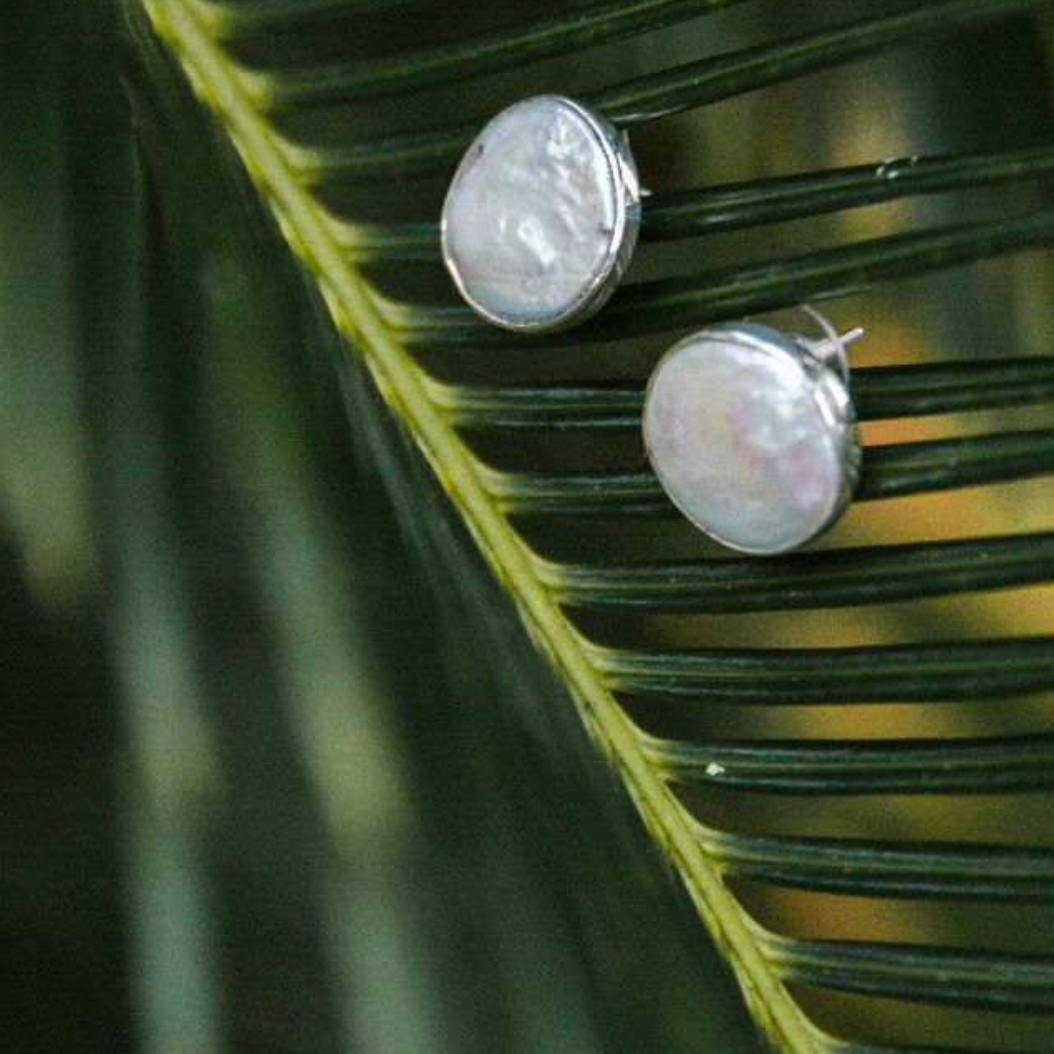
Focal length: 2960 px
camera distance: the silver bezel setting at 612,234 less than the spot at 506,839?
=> no
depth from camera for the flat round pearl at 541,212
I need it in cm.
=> Depth: 15.4 centimetres.
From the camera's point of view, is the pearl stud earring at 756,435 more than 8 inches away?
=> no
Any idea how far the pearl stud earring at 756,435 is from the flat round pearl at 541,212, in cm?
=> About 1.7 centimetres.
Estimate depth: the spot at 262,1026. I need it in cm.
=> Approximately 21.1 centimetres.
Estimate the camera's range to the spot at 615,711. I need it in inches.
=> 5.8 inches, roughly.
